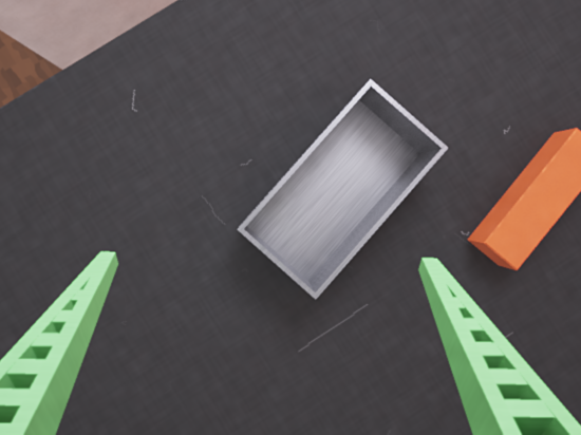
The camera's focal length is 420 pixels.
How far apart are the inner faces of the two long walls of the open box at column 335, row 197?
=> 5.2 cm
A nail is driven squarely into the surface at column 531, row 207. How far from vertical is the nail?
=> 0°
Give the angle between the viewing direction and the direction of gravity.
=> 5°
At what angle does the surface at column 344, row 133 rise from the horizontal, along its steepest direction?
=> 0°
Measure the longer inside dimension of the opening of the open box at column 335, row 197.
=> 10.6 cm
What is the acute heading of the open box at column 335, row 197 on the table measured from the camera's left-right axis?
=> 48°
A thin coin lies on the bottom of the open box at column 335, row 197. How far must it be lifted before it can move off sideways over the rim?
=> 3.2 cm
